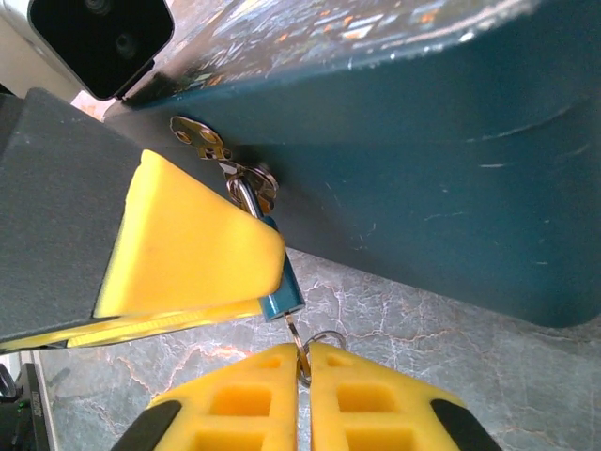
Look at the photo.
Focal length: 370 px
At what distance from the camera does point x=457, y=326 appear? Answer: 0.135 m
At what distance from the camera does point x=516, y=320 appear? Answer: 0.123 m
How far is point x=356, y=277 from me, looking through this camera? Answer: 0.174 m
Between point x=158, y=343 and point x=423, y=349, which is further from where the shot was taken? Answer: point x=158, y=343
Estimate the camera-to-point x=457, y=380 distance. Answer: 0.129 m
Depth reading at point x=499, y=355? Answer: 0.123 m
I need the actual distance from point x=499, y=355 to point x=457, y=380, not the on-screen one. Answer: 0.017 m
